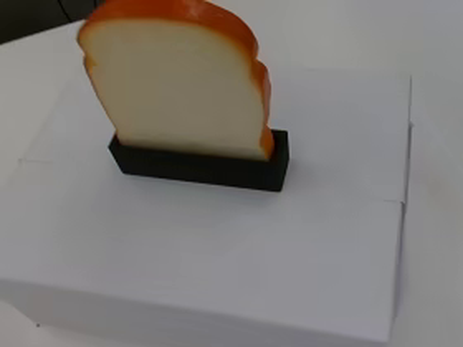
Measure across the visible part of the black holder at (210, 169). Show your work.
Physical span ≈ 12.0 cm
Edges: (116, 161), (288, 161)
Span in pixels = 288 − 116 = 172 px
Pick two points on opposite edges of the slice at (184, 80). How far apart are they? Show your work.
Physical span ≈ 10.4 cm
Edges: (91, 80), (268, 80)
Span in pixels = 268 − 91 = 177 px
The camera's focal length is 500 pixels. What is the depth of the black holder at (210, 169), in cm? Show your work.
Depth = focal length × physical span ÷ span in pixels = 500 × 12.0 ÷ 172 = 34.9 cm
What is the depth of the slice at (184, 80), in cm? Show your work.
Depth = focal length × physical span ÷ span in pixels = 500 × 10.4 ÷ 177 = 29.4 cm
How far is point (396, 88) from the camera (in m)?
0.385
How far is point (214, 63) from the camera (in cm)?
26.9
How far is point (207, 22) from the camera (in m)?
0.250
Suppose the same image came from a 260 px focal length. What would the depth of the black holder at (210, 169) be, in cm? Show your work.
Depth = focal length × physical span ÷ span in pixels = 260 × 12.0 ÷ 172 = 18.1 cm
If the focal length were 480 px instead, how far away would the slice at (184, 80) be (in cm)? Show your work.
Depth = focal length × physical span ÷ span in pixels = 480 × 10.4 ÷ 177 = 28.2 cm
